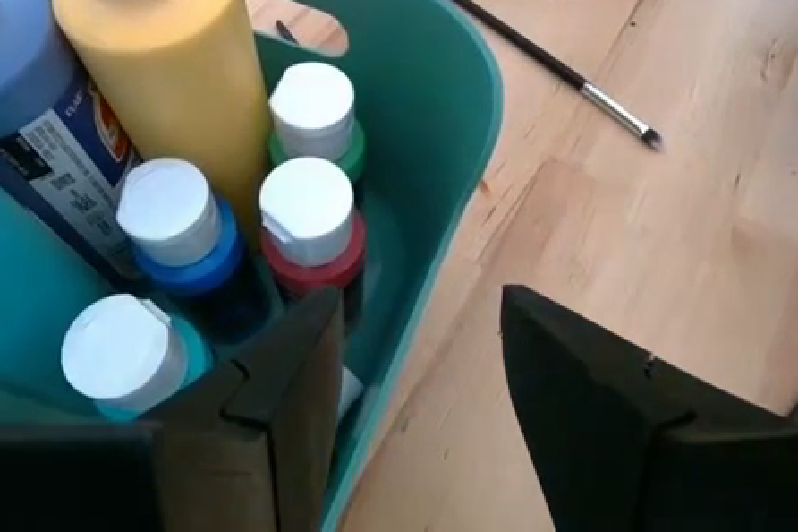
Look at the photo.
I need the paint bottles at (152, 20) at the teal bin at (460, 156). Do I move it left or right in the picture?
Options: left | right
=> right
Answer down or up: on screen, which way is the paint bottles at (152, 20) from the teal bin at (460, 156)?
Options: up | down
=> up
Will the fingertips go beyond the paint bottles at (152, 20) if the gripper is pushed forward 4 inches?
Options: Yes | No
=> Yes
